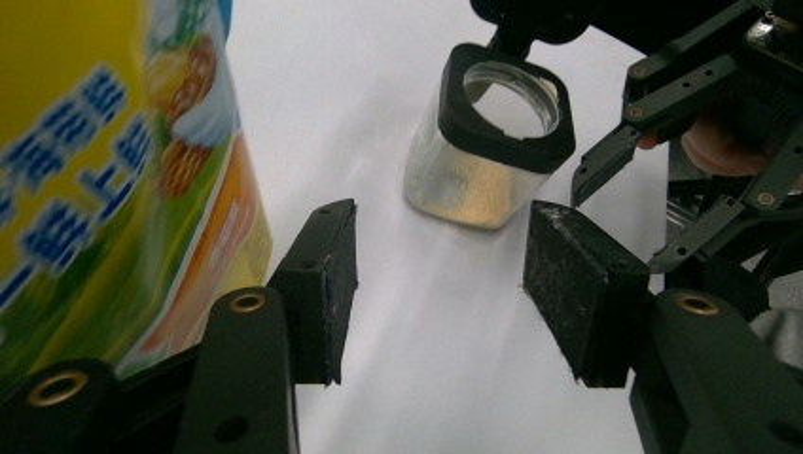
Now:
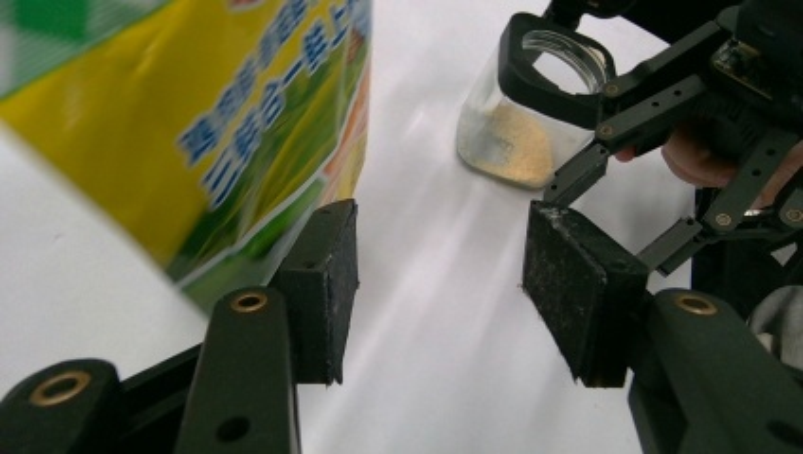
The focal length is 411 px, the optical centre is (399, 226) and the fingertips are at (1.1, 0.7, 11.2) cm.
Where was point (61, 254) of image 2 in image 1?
out of view
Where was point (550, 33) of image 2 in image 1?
[497, 63]
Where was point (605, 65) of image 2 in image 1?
[557, 99]
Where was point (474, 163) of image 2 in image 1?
[423, 207]
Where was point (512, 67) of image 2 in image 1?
[451, 112]
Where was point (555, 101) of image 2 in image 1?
[501, 147]
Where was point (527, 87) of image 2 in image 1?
[469, 135]
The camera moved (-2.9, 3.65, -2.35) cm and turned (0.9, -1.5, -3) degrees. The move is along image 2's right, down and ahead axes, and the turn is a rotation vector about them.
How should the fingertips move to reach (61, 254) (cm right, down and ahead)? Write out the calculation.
In image 1: out of view, so can't triangulate
Depth ≈ 19.5 cm
Right of the camera ≈ -16.2 cm
Down from the camera ≈ 1.4 cm
Offset = (right, down, depth) − fingertips = (-16.2, 1.4, 19.5) − (1.1, 0.7, 11.2) = (-17.3, 0.7, 8.3) cm
Between the fingers? no
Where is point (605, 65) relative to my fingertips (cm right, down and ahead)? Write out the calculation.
In image 1: (557, 99)
Lens distortion: small
Corrected for the turn = (557, 99) rotated by (-0.9, 1.5, 3) degrees = (575, 113)
Parallax in y = 113 − 65 = 48 px
Pixels from centre = 113 − 226 = -113 px
Depth = (focal length × move down − pixels from centre × move ahead) ÷ parallax = (411 × 3.65 − (-113) × (-2.35)) ÷ 48 = (1500.15 − 265.55) ÷ 48 = 1234.6 ÷ 48 = 25.7 cm
Right of the camera = (x − centre x) × depth ÷ focal length = (605 − 399) × 25.7 ÷ 411 = 12.9 cm
Down from the camera = (y − centre y) × depth ÷ focal length = (65 − 226) × 25.7 ÷ 411 = -10.1 cm
Offset = (right, down, depth) − fingertips = (12.9, -10.1, 25.7) − (1.1, 0.7, 11.2) = (11.8, -10.8, 14.5) cm
Between the fingers? no
